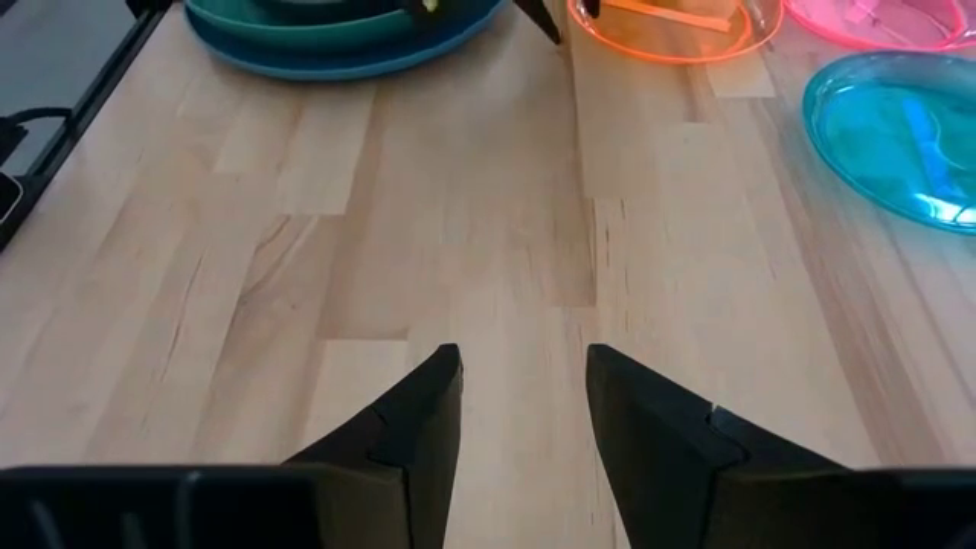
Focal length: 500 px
Work out where to send the fingers, relative to themselves, to reach the blue plate near (x=285, y=66). A rough figure will do. Left 147 millimetres, up 72 millimetres, forward 269 millimetres
